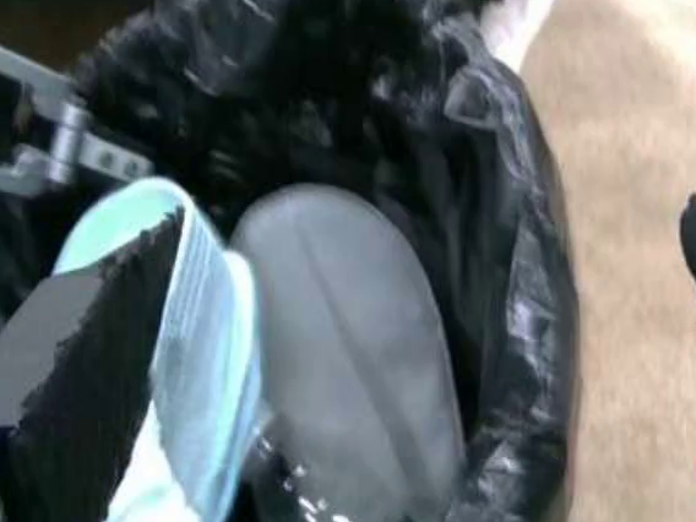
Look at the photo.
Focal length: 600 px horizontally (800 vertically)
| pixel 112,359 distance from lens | 0.097 m |
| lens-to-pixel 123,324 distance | 0.102 m |
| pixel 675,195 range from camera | 0.924 m |
